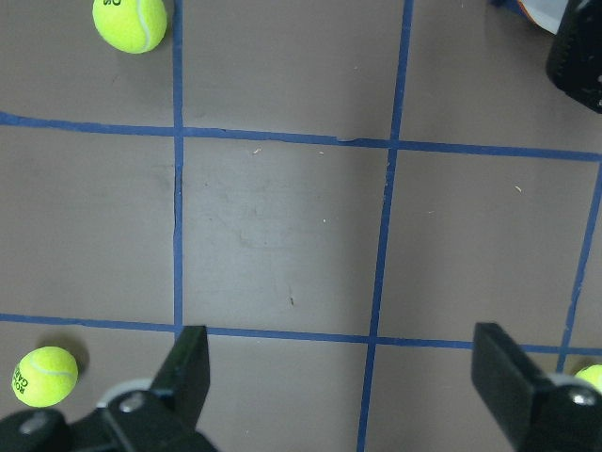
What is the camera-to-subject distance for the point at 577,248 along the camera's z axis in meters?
0.517

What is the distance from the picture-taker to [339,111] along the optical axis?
19.00 inches

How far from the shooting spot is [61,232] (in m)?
0.513

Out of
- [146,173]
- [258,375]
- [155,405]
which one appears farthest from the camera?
[258,375]

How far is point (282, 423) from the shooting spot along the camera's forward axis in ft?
1.870

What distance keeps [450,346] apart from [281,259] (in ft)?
0.773

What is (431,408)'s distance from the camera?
565 millimetres

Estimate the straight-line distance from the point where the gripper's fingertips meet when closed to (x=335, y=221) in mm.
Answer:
354

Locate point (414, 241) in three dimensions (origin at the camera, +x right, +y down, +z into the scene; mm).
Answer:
(124, 20, 515)

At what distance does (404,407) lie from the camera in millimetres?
565

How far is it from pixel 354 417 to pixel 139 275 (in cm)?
32.4

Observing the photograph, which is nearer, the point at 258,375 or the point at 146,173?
the point at 146,173

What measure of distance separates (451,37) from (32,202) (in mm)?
502

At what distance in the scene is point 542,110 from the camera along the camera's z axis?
482 mm

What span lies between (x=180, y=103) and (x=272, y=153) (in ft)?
0.374

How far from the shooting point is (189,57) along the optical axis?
1.542 ft

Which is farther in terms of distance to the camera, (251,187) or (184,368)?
(251,187)

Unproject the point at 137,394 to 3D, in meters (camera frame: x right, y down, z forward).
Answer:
(-0.040, 0.040, 0.103)

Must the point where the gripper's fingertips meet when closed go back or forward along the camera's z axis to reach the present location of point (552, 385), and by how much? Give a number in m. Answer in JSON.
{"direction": "back", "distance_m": 0.051}

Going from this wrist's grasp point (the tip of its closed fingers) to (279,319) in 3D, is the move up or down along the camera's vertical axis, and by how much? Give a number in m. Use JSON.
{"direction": "down", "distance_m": 0.078}

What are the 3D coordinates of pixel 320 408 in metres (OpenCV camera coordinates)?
(0.015, 0.236, 0.565)

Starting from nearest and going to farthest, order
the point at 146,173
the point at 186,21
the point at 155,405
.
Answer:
the point at 155,405 < the point at 186,21 < the point at 146,173

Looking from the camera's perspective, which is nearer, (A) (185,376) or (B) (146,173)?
(A) (185,376)

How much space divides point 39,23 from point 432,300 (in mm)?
534

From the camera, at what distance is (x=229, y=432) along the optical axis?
22.57 inches

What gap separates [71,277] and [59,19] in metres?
0.287

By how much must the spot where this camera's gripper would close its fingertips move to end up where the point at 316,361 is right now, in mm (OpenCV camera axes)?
(-2, 132, 391)
